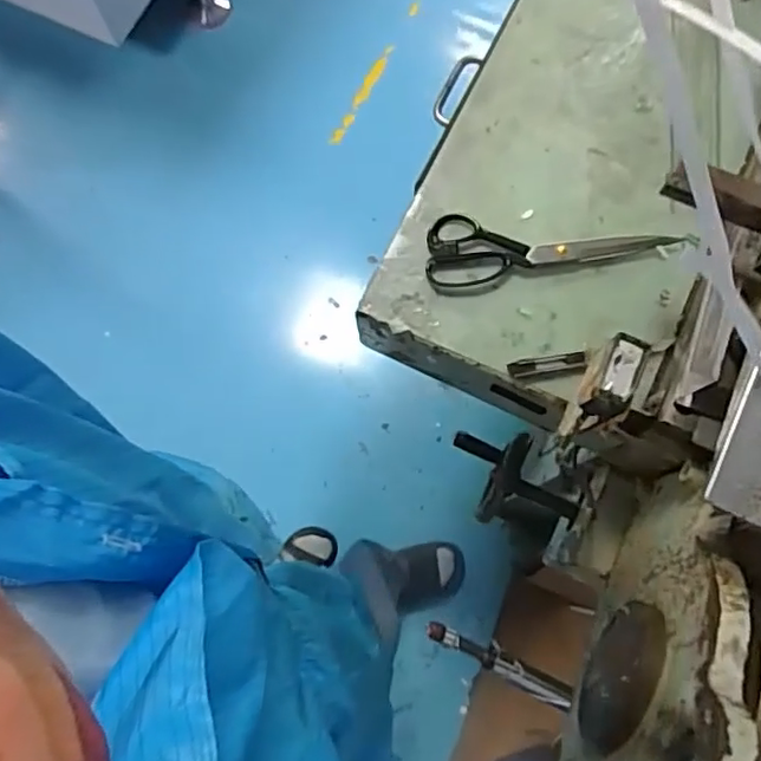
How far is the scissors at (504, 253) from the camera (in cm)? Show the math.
Opposite edges: (426, 242), (690, 242)
True span parallel to the image plane: about 26.3 cm
Apparent span = 690 - 426 = 264 px
Focal length: about 690 px
Depth = focal length * true span / apparent span = 690 * 26.3 / 264 = 68.7 cm
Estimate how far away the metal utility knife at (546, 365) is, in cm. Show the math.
Opposite edges: (507, 372), (587, 361)
True span parallel to the image plane: about 7.6 cm
Apparent span = sqrt((587 - 507)^2 + (372 - 361)^2) = 81 px
Depth = focal length * true span / apparent span = 690 * 7.6 / 81 = 64.7 cm
